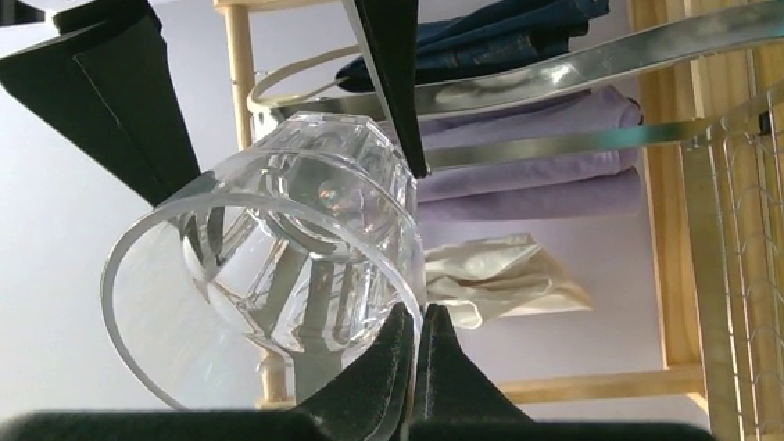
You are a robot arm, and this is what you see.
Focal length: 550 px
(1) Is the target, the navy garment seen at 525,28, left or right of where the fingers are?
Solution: Right.
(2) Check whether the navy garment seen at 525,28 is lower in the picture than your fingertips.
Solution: No.
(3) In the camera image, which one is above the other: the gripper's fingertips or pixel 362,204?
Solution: Pixel 362,204.
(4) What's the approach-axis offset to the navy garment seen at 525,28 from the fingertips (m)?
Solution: 0.391 m.
